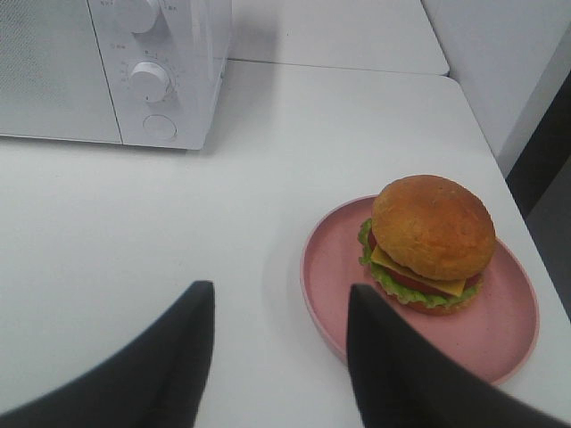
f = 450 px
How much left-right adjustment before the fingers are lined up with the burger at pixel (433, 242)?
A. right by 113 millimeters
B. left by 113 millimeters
A.

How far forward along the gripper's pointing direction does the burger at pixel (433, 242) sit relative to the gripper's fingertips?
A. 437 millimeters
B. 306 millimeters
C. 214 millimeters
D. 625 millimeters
C.

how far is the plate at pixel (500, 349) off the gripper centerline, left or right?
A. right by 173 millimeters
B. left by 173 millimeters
A.

